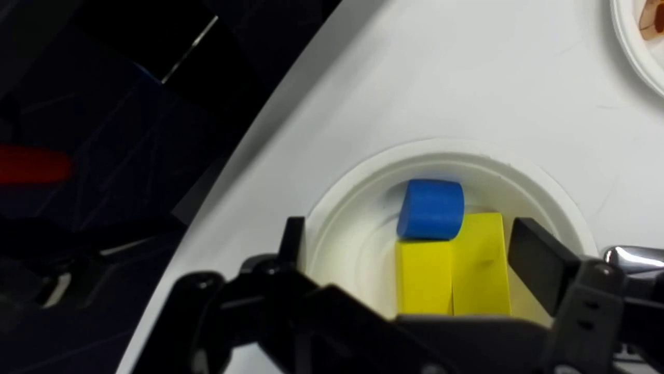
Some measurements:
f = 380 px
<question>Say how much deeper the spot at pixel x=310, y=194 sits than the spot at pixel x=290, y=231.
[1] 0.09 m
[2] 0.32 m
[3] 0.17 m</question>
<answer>1</answer>
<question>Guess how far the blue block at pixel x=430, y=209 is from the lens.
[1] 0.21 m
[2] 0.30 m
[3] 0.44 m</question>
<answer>1</answer>
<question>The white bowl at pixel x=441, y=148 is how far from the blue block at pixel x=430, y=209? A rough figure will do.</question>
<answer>0.04 m.</answer>
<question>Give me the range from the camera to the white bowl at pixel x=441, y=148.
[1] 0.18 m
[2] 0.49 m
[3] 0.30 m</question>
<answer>1</answer>
